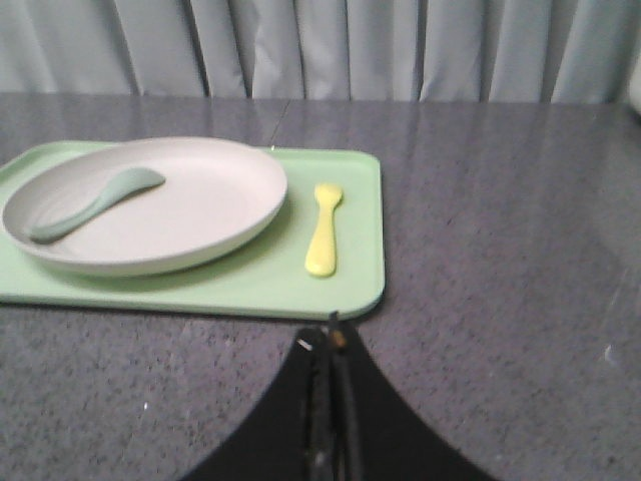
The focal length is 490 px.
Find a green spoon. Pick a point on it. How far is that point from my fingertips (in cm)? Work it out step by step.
Where the fingertips would meet: at (330, 364), depth ≈ 11.7 cm
Green spoon: at (134, 180), depth ≈ 45.6 cm
Forward = object depth - fingertip depth = 45.6 - 11.7 = 33.9 cm
Right of the fingertips ≈ -17.1 cm
Down from the fingertips ≈ -7.6 cm
Total distance = sqrt(forward^2 + right^2 + down^2) = sqrt(33.9^2 + (-17.1)^2 + (-7.6)^2) = 38.7 cm
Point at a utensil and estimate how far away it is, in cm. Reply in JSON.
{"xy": [322, 253], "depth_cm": 36.8}
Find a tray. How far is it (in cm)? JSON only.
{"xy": [263, 281], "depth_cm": 35.1}
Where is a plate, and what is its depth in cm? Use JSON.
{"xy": [223, 190], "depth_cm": 46.9}
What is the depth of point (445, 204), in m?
0.45
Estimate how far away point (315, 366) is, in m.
0.09
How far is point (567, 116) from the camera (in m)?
0.66
